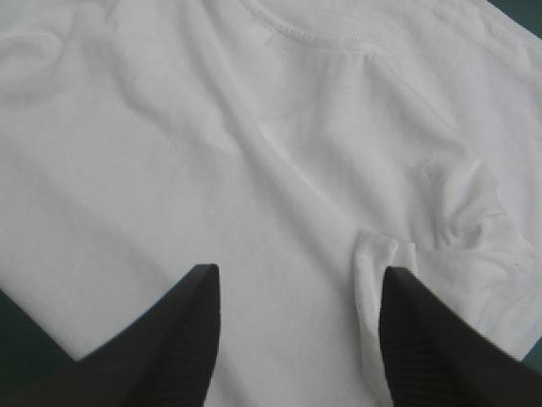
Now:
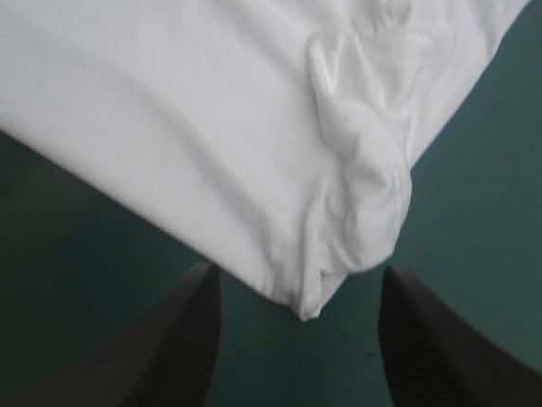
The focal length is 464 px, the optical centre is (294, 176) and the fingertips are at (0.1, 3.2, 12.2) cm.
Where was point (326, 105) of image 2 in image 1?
[370, 345]
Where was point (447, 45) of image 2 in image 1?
[524, 275]
